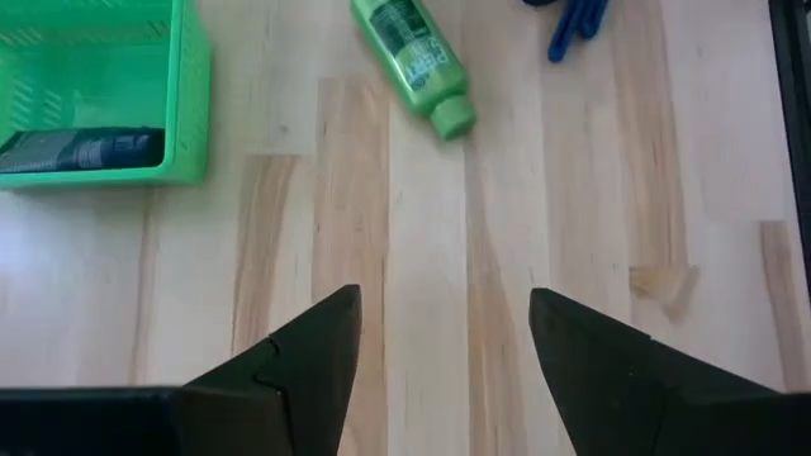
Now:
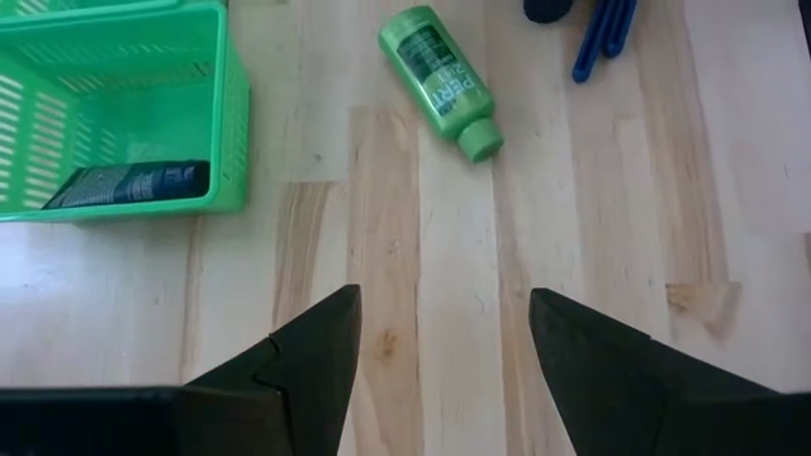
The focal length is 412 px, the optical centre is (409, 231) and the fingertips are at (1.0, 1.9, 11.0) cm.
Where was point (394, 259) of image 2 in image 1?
[362, 237]
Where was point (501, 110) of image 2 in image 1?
[474, 87]
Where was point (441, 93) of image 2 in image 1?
[414, 66]
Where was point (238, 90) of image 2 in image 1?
[198, 54]
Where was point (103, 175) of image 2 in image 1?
[45, 140]
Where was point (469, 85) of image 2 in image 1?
[443, 60]
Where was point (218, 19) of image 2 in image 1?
out of view
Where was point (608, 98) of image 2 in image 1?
[582, 80]
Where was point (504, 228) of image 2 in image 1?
[474, 210]
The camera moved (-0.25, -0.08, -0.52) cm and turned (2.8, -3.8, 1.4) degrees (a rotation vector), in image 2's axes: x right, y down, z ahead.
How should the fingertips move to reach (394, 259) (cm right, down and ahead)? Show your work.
Match in image 1: (362, 237)
Lens distortion: small
With the camera's turn undone = (362, 237) rotated by (-2.8, 3.8, -1.4) degrees = (390, 258)
Parallax in x = 390 − 394 = -4 px, too small to triangulate
Estimated depth ≈ 24.0 cm
Right of the camera = (x − centre x) × depth ÷ focal length = (394 − 409) × 24.0 ÷ 412 = -0.9 cm
Down from the camera = (y − centre y) × depth ÷ focal length = (259 − 231) × 24.0 ÷ 412 = 1.6 cm
From the fingertips = (right, down, depth) − fingertips = (-0.9, 1.6, 24.0) − (1.0, 1.9, 11.0) = (-1.9, -0.3, 13.0) cm
Would the fingertips close on that exact spot? no
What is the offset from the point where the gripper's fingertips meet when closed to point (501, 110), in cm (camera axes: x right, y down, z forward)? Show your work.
Match in image 1: (474, 87)
Lens distortion: small
With the camera's turn undone = (474, 87) rotated by (-2.8, 3.8, -1.4) degrees = (498, 106)
Parallax in y = 106 − 110 = -4 px, too small to triangulate
Estimated depth ≈ 25.1 cm
Right of the camera = (x − centre x) × depth ÷ focal length = (501 − 409) × 25.1 ÷ 412 = 5.6 cm
Down from the camera = (y − centre y) × depth ÷ focal length = (110 − 231) × 25.1 ÷ 412 = -7.4 cm
From the fingertips = (right, down, depth) − fingertips = (5.6, -7.4, 25.1) − (1.0, 1.9, 11.0) = (4.6, -9.3, 14.1) cm
Would the fingertips close on that exact spot? no
